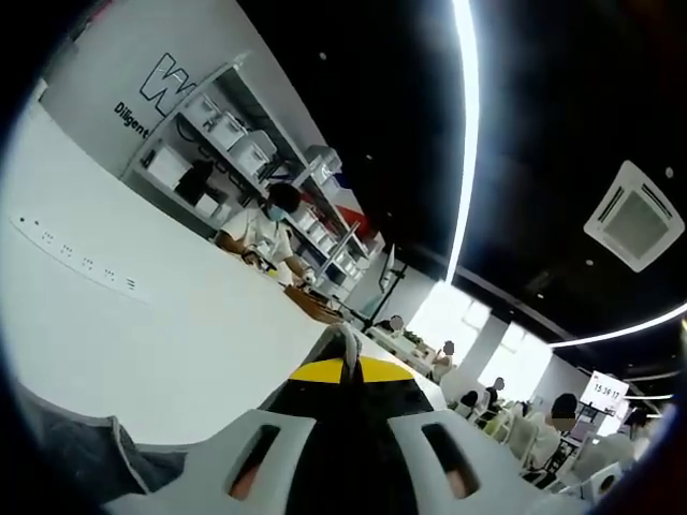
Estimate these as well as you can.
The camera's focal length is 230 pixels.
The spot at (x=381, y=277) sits 1.90 m from the camera.
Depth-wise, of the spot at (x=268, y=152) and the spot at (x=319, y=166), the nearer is the spot at (x=268, y=152).
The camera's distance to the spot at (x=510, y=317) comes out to 4.42 m.
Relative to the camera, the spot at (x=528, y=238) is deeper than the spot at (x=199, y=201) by 0.59 m.
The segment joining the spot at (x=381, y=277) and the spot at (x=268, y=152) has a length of 1.58 m.
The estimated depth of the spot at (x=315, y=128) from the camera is 2.85 m.
